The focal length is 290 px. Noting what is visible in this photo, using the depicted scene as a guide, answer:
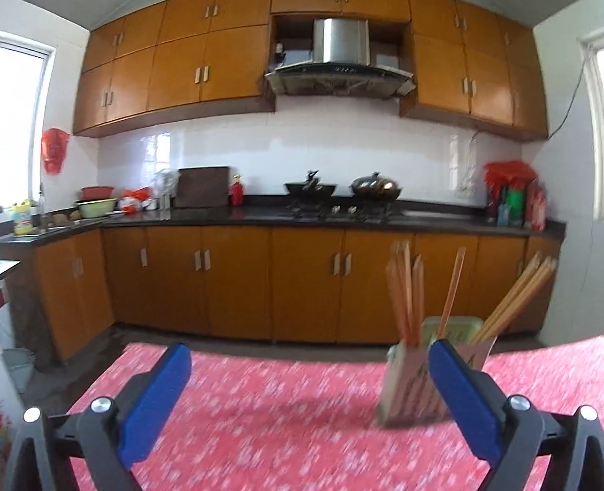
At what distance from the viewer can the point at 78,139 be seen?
5.595ft

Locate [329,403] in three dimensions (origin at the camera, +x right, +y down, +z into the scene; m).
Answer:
(0.039, 0.227, 0.370)

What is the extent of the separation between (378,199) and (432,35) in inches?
46.78

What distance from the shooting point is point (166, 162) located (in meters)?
1.989

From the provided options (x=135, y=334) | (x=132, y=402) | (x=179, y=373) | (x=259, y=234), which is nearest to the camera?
(x=132, y=402)

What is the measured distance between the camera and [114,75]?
1503 mm

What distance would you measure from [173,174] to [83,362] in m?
1.415

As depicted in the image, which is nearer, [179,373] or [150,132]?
[179,373]

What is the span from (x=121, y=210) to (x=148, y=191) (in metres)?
0.260

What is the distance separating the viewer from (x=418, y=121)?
181.2 cm

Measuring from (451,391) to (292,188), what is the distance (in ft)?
5.182

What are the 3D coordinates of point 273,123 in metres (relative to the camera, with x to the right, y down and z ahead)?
(-0.199, -0.853, 1.881)

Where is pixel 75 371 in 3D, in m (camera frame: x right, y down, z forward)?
(-1.317, 0.690, 1.155)

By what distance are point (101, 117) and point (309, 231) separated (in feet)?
5.742

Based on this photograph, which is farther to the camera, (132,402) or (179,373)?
(179,373)

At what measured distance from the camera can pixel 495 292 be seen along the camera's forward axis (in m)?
1.437

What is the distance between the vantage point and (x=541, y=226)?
4.586 feet

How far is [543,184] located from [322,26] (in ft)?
6.190

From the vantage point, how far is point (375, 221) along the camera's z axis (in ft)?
4.732

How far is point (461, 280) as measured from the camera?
4.725 ft

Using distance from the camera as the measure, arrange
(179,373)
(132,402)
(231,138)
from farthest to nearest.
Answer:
(231,138)
(179,373)
(132,402)

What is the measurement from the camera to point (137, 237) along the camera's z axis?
1.514 meters
